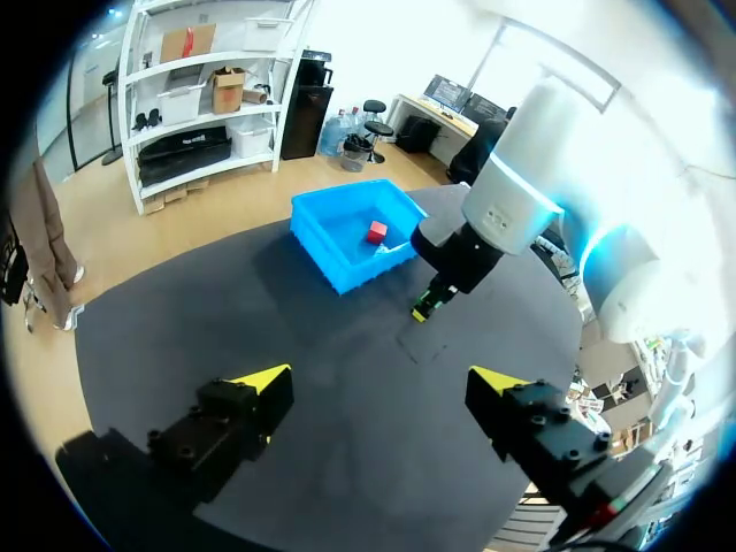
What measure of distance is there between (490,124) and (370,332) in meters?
1.91

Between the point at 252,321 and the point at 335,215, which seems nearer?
the point at 252,321

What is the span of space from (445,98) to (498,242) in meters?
3.01

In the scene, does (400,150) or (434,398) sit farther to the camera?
(400,150)

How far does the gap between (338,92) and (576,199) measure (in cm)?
228.9

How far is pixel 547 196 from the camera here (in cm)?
17.6

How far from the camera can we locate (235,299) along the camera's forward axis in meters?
0.30

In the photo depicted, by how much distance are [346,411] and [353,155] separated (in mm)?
2018

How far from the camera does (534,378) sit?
399mm

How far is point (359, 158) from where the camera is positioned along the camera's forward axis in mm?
1878

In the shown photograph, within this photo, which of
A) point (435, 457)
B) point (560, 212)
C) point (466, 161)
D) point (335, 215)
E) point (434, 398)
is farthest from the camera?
point (466, 161)

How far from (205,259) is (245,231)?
0.09m

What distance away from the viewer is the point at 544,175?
0.17 metres

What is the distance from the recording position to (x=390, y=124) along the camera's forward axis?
2.42 metres

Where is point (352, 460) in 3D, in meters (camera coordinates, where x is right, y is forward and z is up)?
(-0.031, 0.226, -0.210)

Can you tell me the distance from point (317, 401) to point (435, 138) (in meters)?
3.29

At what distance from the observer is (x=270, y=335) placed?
289 millimetres

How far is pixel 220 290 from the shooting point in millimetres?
294

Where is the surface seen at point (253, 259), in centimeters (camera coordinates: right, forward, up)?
(-19.8, 34.5, 3.5)

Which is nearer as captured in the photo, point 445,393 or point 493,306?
point 445,393

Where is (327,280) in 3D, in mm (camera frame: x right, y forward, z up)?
(-81, 372, 2)

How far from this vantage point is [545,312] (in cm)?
55.3

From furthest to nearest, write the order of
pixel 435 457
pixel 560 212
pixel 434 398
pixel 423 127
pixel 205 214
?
1. pixel 423 127
2. pixel 205 214
3. pixel 434 398
4. pixel 435 457
5. pixel 560 212
